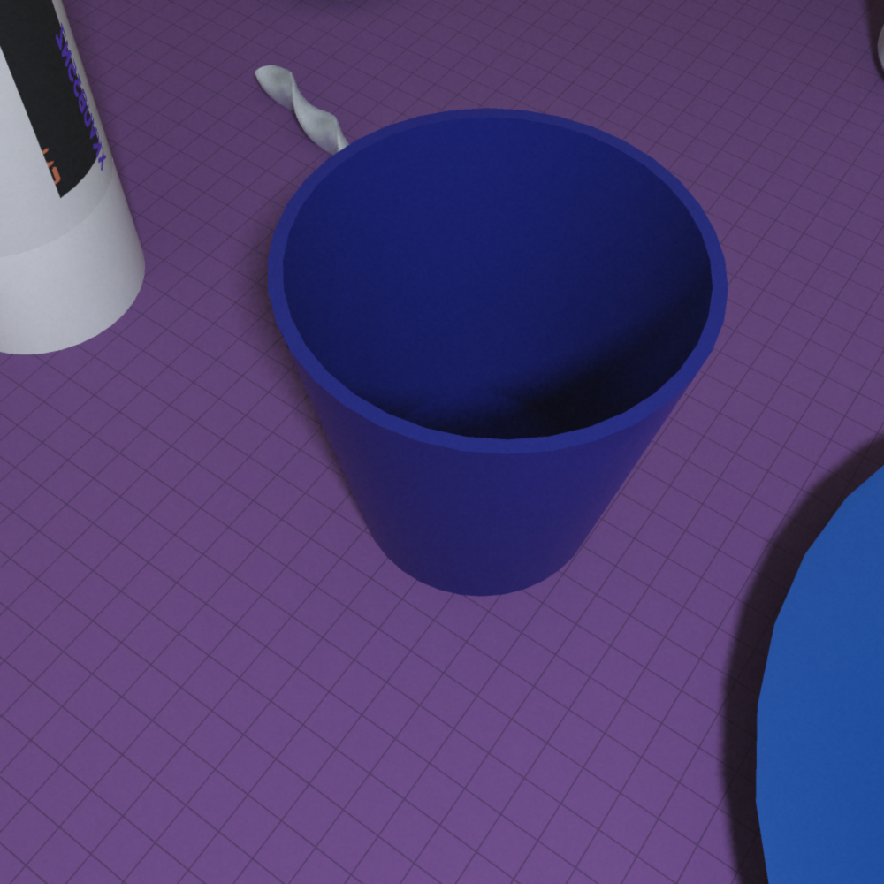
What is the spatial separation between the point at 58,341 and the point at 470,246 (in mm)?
127

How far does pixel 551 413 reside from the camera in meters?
0.29

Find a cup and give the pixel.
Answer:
(492,331)

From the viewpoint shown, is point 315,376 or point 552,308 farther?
point 552,308

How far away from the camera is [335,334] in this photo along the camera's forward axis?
0.24m

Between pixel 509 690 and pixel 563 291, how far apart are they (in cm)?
9.8

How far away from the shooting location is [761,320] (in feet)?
1.03

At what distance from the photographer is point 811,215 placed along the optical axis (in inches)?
13.26

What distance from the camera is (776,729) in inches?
8.83

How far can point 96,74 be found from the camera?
370mm

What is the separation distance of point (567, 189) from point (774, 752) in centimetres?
13.1

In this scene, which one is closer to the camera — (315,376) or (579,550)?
(315,376)

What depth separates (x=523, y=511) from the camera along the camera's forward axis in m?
0.21

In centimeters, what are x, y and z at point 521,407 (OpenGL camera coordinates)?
(2.2, 1.0, -28.9)

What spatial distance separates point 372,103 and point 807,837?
268 millimetres

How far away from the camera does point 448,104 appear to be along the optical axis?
36.4cm

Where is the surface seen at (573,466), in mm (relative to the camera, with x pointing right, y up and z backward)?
(24, -4, -191)
